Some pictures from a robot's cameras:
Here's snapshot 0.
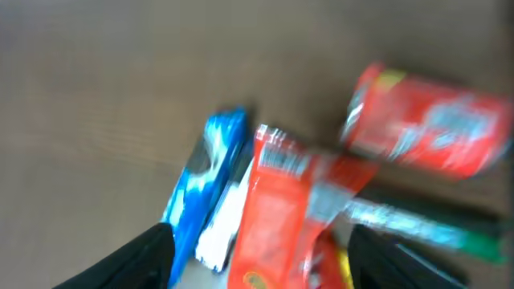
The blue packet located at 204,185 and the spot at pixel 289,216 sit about 82 millimeters from each other.
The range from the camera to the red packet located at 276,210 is 215 millimeters.
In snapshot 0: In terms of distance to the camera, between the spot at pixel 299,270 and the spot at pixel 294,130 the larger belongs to the spot at pixel 294,130.
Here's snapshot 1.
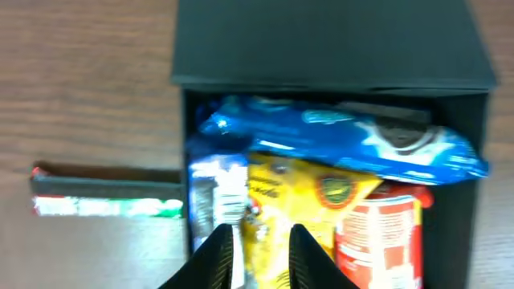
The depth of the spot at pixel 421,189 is 183 millimeters.
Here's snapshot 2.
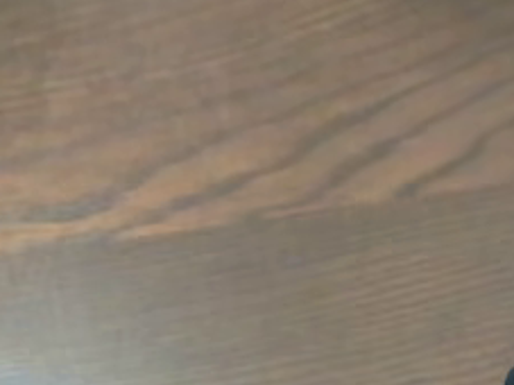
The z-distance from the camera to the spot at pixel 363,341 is 371 millimeters.
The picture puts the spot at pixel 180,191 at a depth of 378 millimeters.
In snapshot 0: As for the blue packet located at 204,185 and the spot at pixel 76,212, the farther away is the spot at pixel 76,212.
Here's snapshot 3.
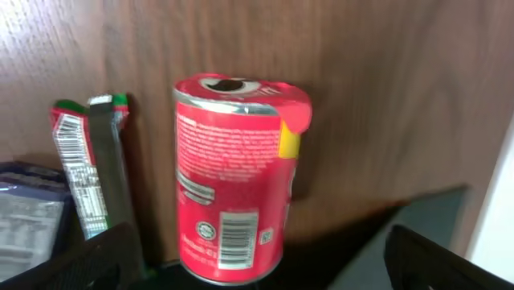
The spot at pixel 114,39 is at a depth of 143 millimeters.
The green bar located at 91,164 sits 147 millimeters from the camera.
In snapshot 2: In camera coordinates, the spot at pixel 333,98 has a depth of 389 millimeters.
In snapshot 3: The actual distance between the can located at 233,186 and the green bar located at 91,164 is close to 88 millimeters.
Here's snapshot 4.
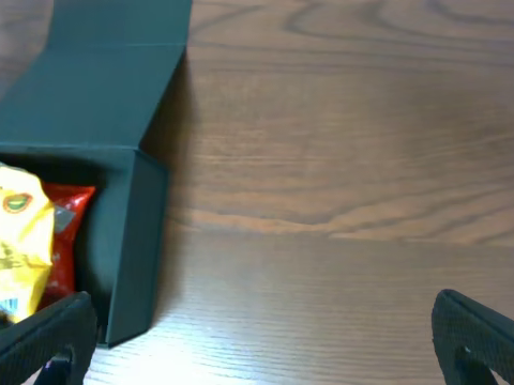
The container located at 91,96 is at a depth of 383 millimeters.
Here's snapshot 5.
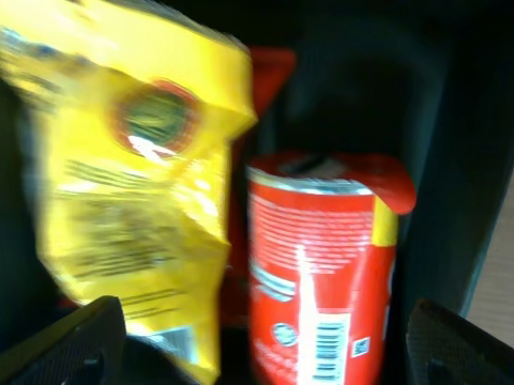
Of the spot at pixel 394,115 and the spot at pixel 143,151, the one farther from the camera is the spot at pixel 394,115.
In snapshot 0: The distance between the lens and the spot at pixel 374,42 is 275 millimeters.
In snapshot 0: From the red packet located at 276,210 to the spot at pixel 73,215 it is 254 millimeters.
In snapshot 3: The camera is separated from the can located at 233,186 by 121 millimeters.
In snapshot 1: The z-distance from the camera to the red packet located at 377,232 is 180 millimeters.
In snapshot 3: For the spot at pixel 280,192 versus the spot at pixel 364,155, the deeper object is the spot at pixel 364,155.
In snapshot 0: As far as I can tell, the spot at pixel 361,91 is 201 millimeters from the camera.
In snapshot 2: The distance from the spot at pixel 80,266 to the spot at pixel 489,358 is 202 millimeters.
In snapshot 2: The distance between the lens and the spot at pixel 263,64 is 390 millimeters.
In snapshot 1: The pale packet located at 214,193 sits 148 millimeters from the camera.
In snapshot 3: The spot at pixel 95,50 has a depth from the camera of 143 millimeters.
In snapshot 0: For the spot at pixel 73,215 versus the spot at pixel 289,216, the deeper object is the spot at pixel 73,215.
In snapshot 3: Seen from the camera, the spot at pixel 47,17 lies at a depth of 132 millimeters.
